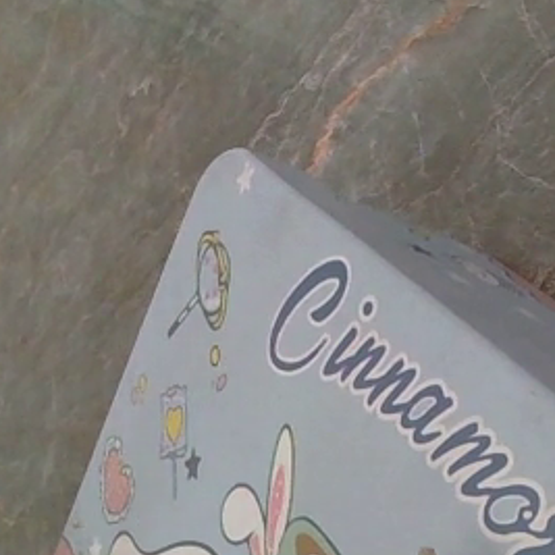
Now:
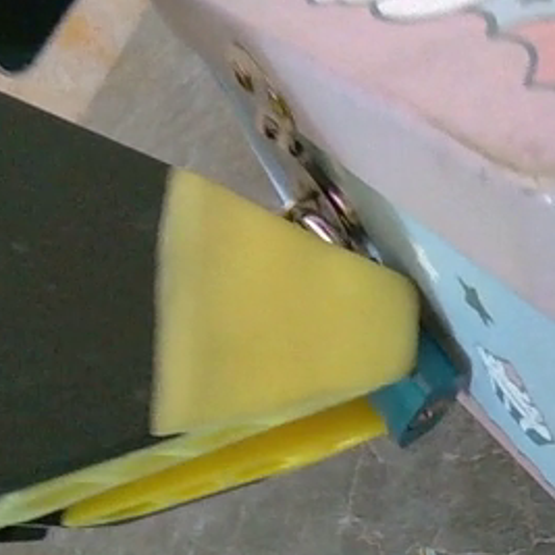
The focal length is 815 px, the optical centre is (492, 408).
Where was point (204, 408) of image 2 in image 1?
out of view
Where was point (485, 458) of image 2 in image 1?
out of view
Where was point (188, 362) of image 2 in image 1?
out of view
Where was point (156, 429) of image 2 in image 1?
out of view
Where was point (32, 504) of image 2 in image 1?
out of view
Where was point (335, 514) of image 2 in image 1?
out of view
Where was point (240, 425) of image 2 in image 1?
out of view
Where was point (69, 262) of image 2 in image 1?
out of view
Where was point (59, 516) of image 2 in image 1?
out of view
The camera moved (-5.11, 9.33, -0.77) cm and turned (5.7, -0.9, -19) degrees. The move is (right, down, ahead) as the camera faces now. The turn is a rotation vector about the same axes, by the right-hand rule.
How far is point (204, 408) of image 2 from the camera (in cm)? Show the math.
In image 1: out of view, so can't triangulate
Depth by eye ≈ 10.7 cm
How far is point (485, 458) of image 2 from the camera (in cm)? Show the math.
In image 1: out of view, so can't triangulate
Depth by eye ≈ 21.1 cm
